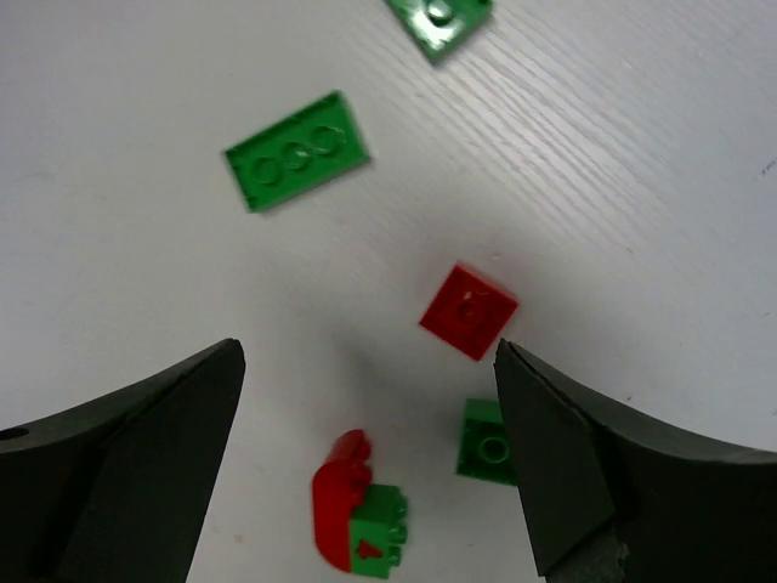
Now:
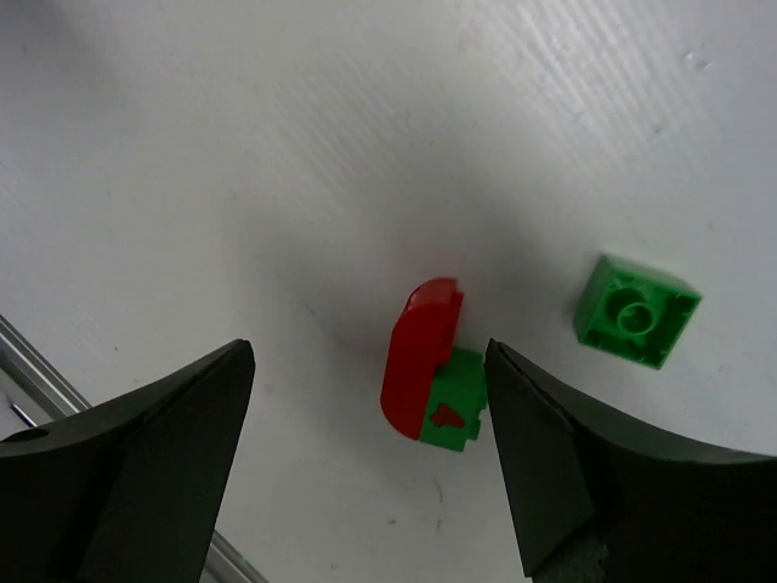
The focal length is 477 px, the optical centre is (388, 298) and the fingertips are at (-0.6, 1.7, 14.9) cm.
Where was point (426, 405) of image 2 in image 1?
[349, 541]
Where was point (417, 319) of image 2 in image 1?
[328, 474]
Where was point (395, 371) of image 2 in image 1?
[319, 516]
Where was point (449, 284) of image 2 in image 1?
[357, 435]
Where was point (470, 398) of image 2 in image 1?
[383, 531]
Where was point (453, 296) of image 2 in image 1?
[357, 448]
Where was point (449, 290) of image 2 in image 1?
[355, 442]
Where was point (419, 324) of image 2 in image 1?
[331, 477]
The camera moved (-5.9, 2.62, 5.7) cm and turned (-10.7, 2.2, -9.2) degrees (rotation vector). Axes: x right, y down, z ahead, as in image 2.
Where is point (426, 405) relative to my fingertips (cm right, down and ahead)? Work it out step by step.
Same point in image 1: (349, 541)
Lens distortion: small
With the camera's turn undone = (349, 541) rotated by (10.7, -2.2, 9.2) degrees = (305, 429)
Parallax in x = 305 - 426 = -121 px
Pixels from centre = 305 - 388 = -83 px
Depth = (focal length * move right - pixels from centre * move ahead) / parallax = (477 * (-5.9) - (-83) * 5.7) / (-121) = (-2814.3 - (-473.1)) / (-121) = -2341.2 / (-121) = 19.3 cm
Right of the camera = (x - centre x) * depth / focal length = (426 - 388) * 19.3 / 477 = 1.5 cm
Down from the camera = (y - centre y) * depth / focal length = (405 - 298) * 19.3 / 477 = 4.3 cm
From the fingertips = (right, down, depth) - fingertips = (1.5, 4.3, 19.3) - (-0.6, 1.7, 14.9) = (2.1, 2.6, 4.4) cm
Would closing now pinch that exact spot? no
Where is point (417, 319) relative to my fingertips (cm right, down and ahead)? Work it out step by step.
Same point in image 1: (328, 474)
Lens distortion: small
With the camera's turn undone = (328, 474) rotated by (10.7, -2.2, 9.2) degrees = (293, 367)
Parallax in x = 293 - 417 = -124 px
Pixels from centre = 293 - 388 = -95 px
Depth = (focal length * move right - pixels from centre * move ahead) / parallax = (477 * (-5.9) - (-95) * 5.7) / (-124) = (-2814.3 - (-541.5)) / (-124) = -2272.8 / (-124) = 18.3 cm
Right of the camera = (x - centre x) * depth / focal length = (417 - 388) * 18.3 / 477 = 1.1 cm
Down from the camera = (y - centre y) * depth / focal length = (319 - 298) * 18.3 / 477 = 0.8 cm
From the fingertips = (right, down, depth) - fingertips = (1.1, 0.8, 18.3) - (-0.6, 1.7, 14.9) = (1.7, -0.9, 3.4) cm
Would closing now pinch that exact spot? no
